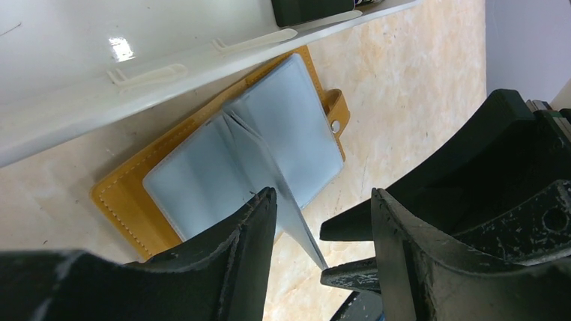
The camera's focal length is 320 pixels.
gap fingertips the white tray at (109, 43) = 11.4cm
